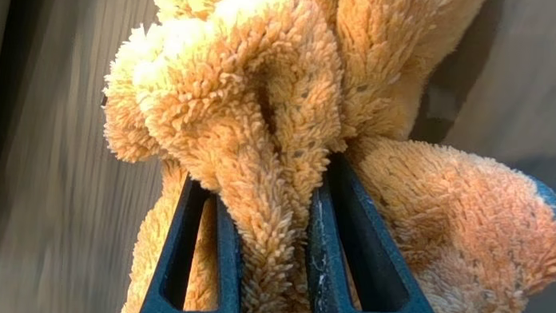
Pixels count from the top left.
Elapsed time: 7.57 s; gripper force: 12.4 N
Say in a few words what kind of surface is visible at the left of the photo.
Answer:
A brownish-grey wood-grain surface
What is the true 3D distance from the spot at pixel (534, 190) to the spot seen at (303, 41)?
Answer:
Approximately 61 millimetres
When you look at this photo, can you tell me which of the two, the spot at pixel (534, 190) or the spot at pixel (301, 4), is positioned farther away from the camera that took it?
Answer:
The spot at pixel (534, 190)
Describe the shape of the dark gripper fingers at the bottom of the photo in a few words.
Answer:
Long, narrow and tapered
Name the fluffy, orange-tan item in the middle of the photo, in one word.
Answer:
Plush
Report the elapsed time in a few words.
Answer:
7.57 s
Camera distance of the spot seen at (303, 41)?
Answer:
Approximately 89 millimetres
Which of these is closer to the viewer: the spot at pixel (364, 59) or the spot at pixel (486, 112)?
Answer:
The spot at pixel (364, 59)
